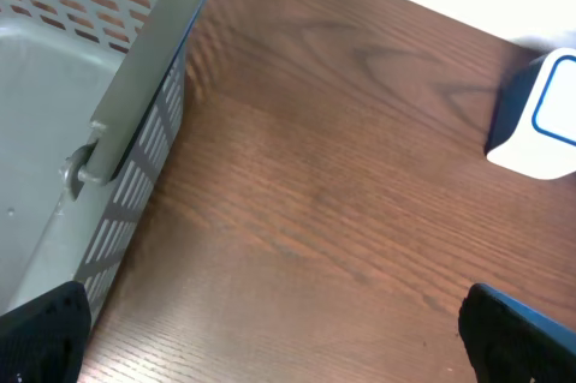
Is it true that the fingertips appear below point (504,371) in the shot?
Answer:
No.
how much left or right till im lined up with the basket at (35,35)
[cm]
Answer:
Should be 25.0 cm to the left.
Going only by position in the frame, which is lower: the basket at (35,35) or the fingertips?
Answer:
In the frame, the fingertips appear lower than the basket at (35,35).
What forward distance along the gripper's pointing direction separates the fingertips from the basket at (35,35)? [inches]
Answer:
Approximately 14.0 in.
